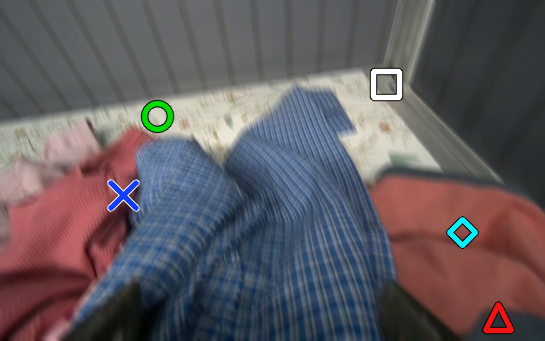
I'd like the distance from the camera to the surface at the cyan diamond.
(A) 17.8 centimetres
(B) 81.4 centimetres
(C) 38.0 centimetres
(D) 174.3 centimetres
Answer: A
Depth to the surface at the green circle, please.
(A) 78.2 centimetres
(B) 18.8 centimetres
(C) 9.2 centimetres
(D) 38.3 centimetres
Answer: D
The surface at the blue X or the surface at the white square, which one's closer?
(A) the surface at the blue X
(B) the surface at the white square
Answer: A
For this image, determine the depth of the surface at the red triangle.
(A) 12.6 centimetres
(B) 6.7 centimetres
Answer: A
